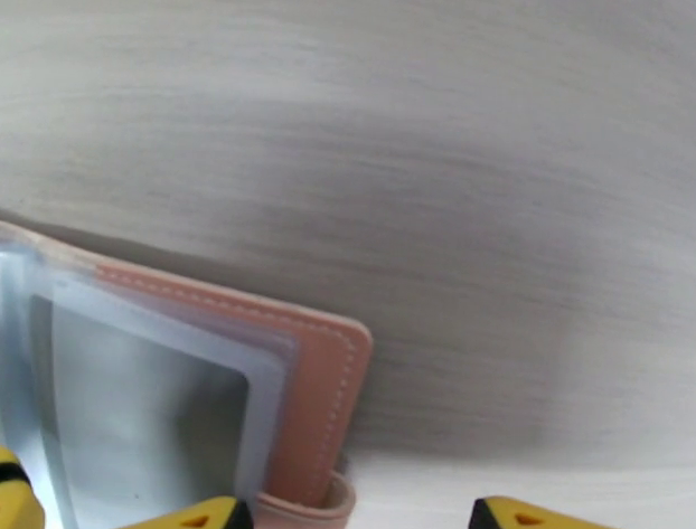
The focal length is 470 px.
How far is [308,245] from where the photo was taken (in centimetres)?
8.9

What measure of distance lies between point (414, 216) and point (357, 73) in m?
0.028

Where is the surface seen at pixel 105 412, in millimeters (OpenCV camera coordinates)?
(-59, 35, 98)

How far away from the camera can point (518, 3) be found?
7.3cm

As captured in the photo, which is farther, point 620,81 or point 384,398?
point 384,398

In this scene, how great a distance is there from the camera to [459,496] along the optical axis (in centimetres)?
10.9

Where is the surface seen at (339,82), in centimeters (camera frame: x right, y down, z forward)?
(-0.2, -3.2, 7.9)

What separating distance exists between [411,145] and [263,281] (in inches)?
1.49

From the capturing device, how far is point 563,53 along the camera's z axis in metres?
0.076

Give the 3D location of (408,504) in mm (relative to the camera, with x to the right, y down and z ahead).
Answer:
(15, 62, 110)

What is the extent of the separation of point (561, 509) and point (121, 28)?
163 millimetres

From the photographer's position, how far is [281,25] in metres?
0.076

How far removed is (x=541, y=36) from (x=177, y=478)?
12.8 cm

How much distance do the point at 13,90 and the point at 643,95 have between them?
13.6 centimetres

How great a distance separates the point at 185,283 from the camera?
0.089 metres

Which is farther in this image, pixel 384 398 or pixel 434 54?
pixel 384 398

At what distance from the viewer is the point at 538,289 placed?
3.57 inches

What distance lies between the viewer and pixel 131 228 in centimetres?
8.8

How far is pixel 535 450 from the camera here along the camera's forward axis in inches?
4.09

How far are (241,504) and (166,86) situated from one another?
8.3cm
